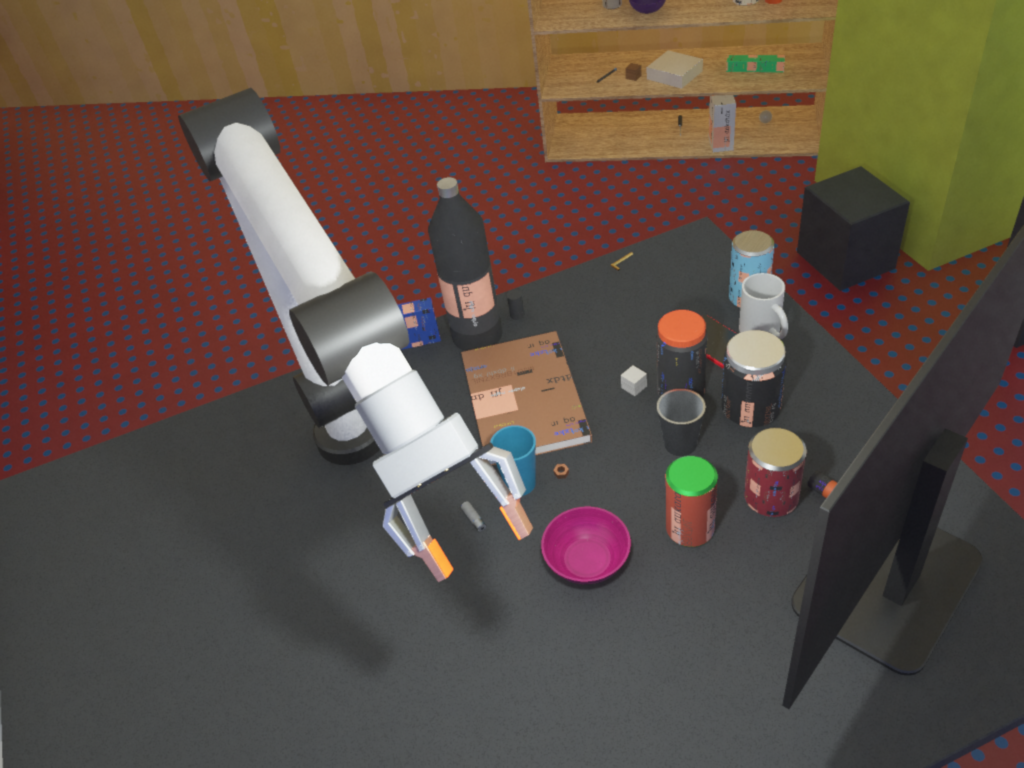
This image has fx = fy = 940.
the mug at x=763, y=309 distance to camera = 5 feet
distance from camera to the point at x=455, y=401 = 5 feet
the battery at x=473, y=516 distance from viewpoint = 4 feet
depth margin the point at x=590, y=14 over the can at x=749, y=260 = 5 feet
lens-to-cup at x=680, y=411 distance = 5 feet
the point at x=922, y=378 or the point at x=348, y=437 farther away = the point at x=348, y=437
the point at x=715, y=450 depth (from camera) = 5 feet
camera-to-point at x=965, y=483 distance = 4 feet
